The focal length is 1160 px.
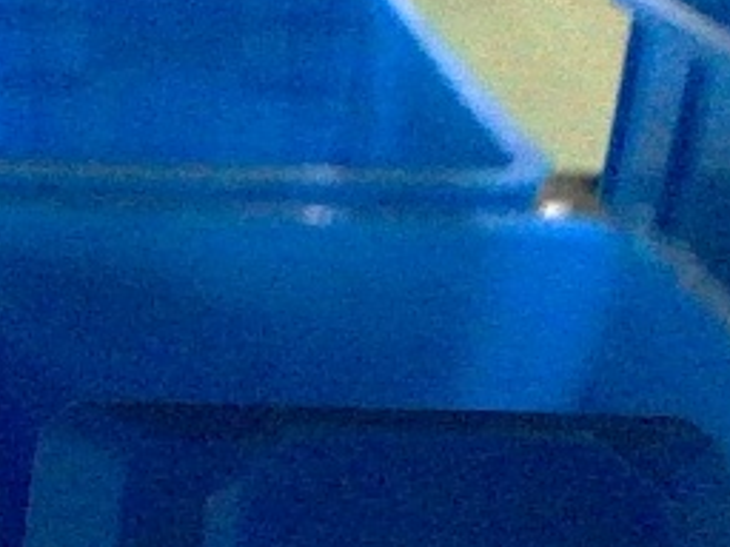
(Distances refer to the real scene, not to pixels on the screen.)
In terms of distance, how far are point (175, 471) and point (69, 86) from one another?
78.4 centimetres

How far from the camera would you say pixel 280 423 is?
7.5cm

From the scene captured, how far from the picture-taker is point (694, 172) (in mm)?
744

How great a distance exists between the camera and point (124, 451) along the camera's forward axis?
0.229 feet

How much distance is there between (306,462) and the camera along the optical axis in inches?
2.82

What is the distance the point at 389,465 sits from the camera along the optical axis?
0.073 meters

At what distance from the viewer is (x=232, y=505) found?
0.227 ft

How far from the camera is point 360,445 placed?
73 mm

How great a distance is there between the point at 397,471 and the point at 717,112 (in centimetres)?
67.8

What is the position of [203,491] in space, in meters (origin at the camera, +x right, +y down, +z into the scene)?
(-0.010, 0.013, 0.069)

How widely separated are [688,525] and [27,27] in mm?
788

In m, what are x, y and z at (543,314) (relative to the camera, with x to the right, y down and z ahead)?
(0.066, 0.016, 0.441)

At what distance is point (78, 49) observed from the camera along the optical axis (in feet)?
2.644

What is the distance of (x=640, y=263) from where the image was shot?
0.418 m

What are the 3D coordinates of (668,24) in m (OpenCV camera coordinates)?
(0.190, -0.156, 0.766)

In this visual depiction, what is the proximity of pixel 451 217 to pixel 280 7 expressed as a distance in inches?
16.81
